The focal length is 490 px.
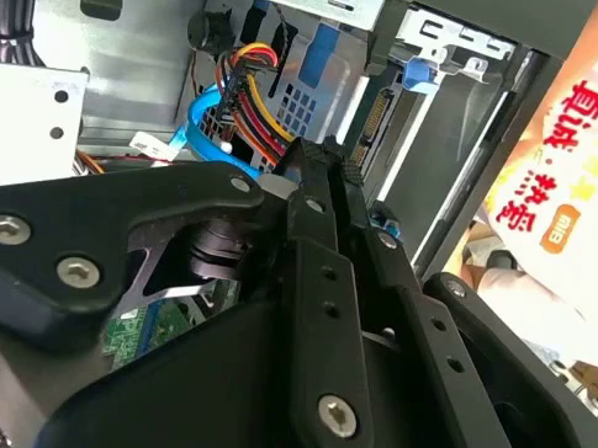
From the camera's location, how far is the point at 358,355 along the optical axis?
76mm

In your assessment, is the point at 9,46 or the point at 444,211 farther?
the point at 444,211

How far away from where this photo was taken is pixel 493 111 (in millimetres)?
241

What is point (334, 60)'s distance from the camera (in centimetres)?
21.5

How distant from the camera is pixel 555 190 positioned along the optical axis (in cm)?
73.8

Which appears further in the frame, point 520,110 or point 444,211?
point 444,211

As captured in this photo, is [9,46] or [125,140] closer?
[9,46]

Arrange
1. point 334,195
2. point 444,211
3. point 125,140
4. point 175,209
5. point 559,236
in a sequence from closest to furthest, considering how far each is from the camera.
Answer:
point 175,209 < point 334,195 < point 444,211 < point 125,140 < point 559,236

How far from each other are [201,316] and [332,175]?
0.747 ft

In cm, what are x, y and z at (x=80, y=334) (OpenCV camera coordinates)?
(-3.0, 1.5, 6.7)

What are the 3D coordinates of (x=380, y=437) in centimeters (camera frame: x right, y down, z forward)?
(1.2, 3.1, 7.2)

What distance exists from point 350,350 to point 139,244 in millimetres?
43

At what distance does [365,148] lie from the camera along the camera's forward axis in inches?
8.69

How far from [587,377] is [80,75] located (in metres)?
2.819

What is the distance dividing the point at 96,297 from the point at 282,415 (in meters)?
0.030

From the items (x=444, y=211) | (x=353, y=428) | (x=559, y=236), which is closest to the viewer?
(x=353, y=428)

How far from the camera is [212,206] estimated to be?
103 millimetres

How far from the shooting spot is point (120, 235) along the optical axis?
0.261ft

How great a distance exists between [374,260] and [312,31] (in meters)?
0.147

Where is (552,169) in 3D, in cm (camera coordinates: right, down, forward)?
(37.9, -8.2, 73.7)

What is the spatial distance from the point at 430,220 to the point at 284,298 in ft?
0.660

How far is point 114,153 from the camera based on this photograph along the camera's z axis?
31.6 cm

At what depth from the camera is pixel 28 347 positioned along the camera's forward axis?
6.5cm
